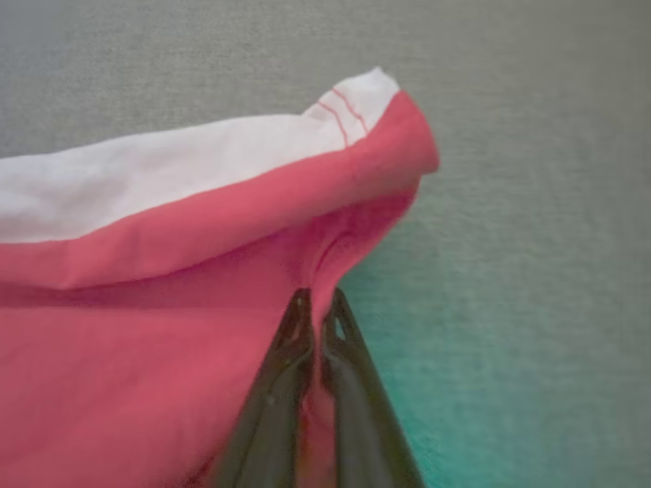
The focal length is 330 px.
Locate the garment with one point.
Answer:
[82, 305]

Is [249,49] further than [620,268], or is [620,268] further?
[249,49]

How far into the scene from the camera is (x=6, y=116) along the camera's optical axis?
0.481 feet

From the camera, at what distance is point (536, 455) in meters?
0.10

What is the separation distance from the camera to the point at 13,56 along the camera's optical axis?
165 mm

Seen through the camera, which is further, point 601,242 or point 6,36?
point 6,36

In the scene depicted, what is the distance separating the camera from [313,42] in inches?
6.42

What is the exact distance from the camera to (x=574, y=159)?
5.43 inches

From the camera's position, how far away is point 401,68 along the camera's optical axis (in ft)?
0.51

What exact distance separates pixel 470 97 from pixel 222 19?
12.6 centimetres

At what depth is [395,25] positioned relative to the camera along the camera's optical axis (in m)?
0.17

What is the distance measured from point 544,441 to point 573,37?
0.18 metres

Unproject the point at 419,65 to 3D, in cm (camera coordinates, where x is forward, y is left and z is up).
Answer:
(15.7, -4.2, 8.0)

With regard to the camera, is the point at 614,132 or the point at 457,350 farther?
the point at 614,132

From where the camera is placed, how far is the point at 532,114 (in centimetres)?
14.6

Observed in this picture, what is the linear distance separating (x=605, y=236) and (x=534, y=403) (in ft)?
0.23

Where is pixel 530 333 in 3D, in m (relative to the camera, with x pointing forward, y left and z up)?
(0.112, -0.069, -0.030)

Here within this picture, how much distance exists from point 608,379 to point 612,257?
4.4 cm
